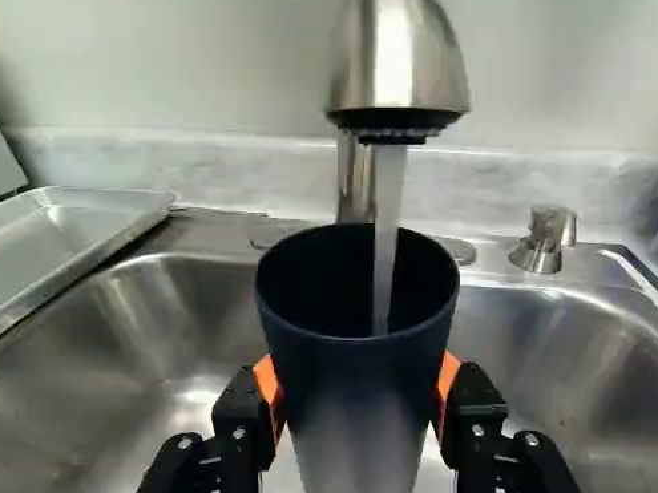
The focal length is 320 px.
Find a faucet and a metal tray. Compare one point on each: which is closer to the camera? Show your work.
Faucet: pixel (398, 88), depth ≈ 9.2 cm
Metal tray: pixel (1, 261), depth ≈ 34.3 cm
Comparison: 9.2 < 34.3
Closer: faucet
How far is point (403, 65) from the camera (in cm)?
9.3
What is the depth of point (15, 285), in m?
0.304
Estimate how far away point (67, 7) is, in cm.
35.5
